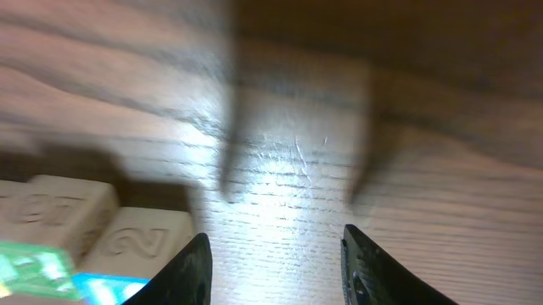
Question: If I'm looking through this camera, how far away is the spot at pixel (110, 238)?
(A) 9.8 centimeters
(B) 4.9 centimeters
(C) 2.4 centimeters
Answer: A

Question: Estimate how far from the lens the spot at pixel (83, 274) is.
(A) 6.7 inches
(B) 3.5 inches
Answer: B

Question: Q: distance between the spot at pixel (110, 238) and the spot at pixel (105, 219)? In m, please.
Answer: 0.009 meters

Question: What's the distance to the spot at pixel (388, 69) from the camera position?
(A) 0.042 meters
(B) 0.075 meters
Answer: B

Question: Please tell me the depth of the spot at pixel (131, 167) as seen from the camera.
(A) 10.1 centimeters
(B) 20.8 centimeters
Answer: A

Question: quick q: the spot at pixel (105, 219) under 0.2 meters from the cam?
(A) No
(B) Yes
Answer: B

